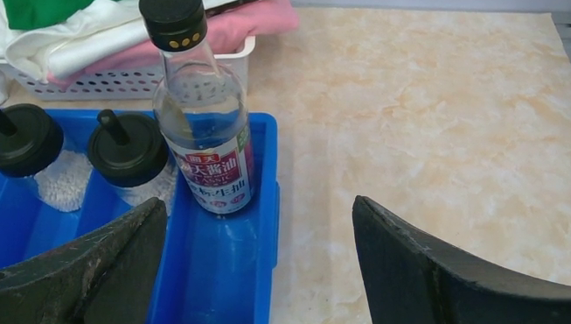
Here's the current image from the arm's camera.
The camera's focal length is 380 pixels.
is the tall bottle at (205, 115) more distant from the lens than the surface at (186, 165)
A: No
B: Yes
A

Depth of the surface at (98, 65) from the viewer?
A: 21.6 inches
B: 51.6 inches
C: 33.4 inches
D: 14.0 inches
D

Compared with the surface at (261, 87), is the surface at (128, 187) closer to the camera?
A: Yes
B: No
A

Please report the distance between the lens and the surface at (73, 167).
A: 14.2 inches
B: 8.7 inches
A

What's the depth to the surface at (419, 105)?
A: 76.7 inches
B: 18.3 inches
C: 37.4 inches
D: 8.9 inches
B

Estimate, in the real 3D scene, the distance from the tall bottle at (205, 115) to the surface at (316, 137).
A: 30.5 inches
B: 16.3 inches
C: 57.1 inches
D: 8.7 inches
D

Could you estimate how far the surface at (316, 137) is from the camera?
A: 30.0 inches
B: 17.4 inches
B

